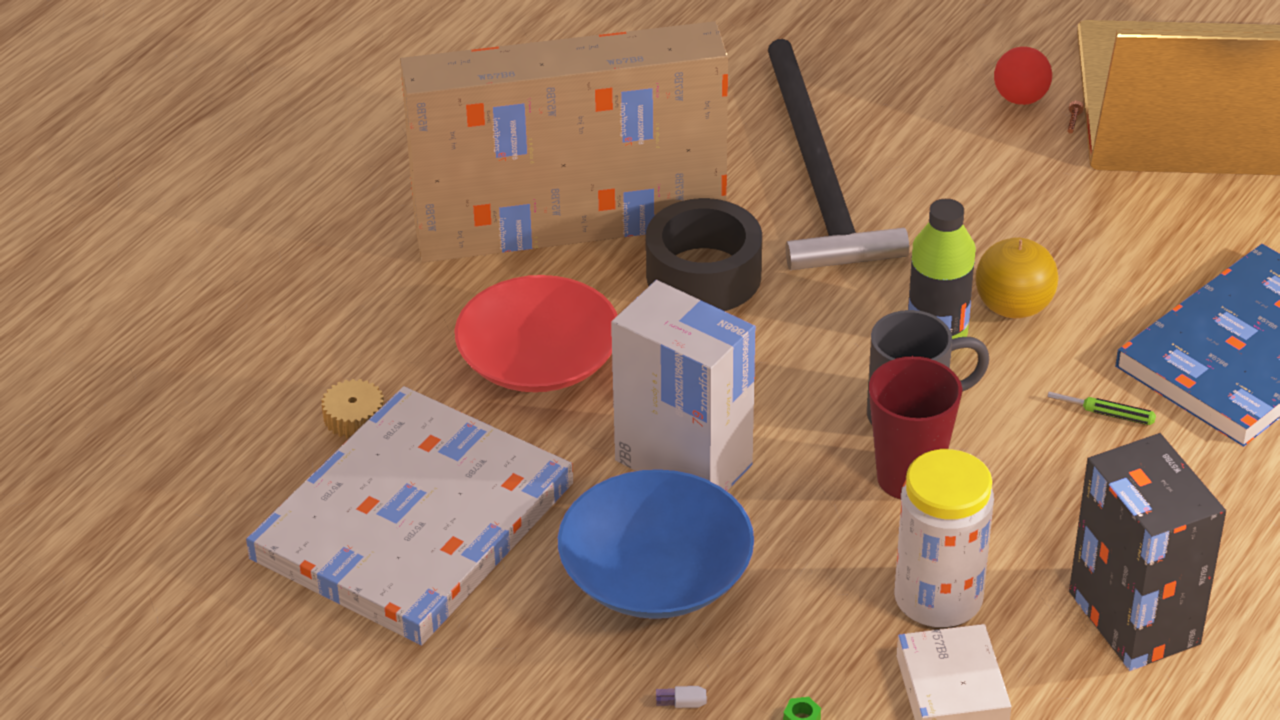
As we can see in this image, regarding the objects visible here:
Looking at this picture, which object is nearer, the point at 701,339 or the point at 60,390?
the point at 701,339

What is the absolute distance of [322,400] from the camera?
7.716 ft

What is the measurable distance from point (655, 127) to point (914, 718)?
62.8 centimetres

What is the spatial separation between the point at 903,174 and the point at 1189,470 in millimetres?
599

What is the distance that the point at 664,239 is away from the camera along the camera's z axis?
8.145 ft

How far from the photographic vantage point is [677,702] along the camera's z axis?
2.11 metres

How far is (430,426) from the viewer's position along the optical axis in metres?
2.32

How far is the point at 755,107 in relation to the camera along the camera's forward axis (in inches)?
105.45

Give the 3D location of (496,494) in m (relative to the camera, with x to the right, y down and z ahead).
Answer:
(-0.119, 0.111, 2.258)

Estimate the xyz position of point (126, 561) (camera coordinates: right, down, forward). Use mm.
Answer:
(-422, 166, 2243)

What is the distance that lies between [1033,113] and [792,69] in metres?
0.24

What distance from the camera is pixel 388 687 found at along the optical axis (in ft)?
7.02

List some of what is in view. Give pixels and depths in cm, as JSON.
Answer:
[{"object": "bolt", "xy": [1074, 112], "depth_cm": 265.0}, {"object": "cup", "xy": [910, 415], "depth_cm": 229.1}]

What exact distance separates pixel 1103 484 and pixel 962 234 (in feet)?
1.12

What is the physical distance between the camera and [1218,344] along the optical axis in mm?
2386

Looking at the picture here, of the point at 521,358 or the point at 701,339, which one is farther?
the point at 521,358

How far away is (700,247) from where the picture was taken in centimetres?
252.2

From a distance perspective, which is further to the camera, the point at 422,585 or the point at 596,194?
the point at 596,194
